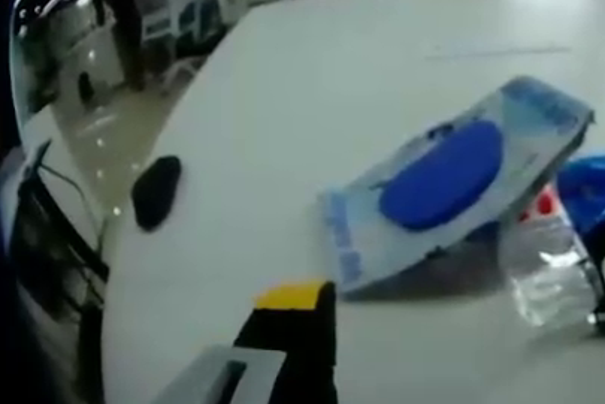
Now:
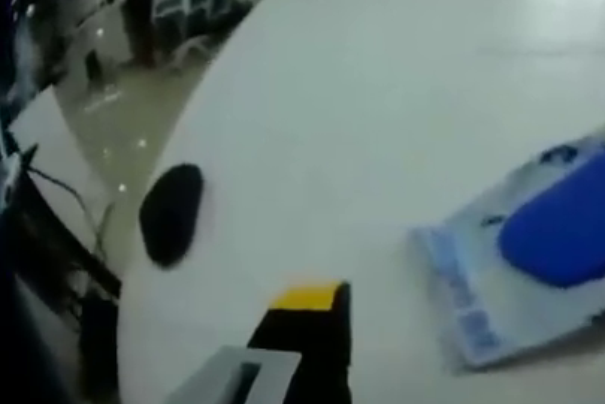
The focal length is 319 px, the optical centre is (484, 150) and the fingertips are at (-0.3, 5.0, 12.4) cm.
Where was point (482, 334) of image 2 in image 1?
[354, 269]
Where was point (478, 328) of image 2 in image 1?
[352, 265]
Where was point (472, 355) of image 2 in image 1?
[344, 284]
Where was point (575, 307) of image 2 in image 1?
[422, 246]
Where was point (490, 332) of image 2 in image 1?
[360, 268]
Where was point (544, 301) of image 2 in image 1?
[402, 243]
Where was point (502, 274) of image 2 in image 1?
[377, 224]
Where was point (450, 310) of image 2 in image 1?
[334, 252]
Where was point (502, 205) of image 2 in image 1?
[388, 173]
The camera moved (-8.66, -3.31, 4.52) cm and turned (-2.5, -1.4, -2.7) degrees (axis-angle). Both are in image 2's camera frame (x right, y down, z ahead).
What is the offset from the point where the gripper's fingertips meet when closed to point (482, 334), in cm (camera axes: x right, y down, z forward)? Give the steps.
In image 1: (354, 269)
Lens distortion: too large to triangulate
Depth by eye ≈ 15.4 cm
Right of the camera ≈ -0.1 cm
Down from the camera ≈ 10.1 cm
From the fingertips = (right, down, depth) - fingertips = (-0.1, 10.1, 15.4) - (-0.3, 5.0, 12.4) = (0.2, 5.1, 3.0) cm
Would the fingertips close on that exact spot? no
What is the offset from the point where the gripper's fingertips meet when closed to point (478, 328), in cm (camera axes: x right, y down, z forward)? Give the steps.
In image 1: (352, 265)
Lens distortion: too large to triangulate
Depth by eye ≈ 15.6 cm
Right of the camera ≈ -0.3 cm
Down from the camera ≈ 9.8 cm
From the fingertips = (right, down, depth) - fingertips = (-0.3, 9.8, 15.6) - (-0.3, 5.0, 12.4) = (0.0, 4.8, 3.2) cm
Would the fingertips close on that exact spot? no
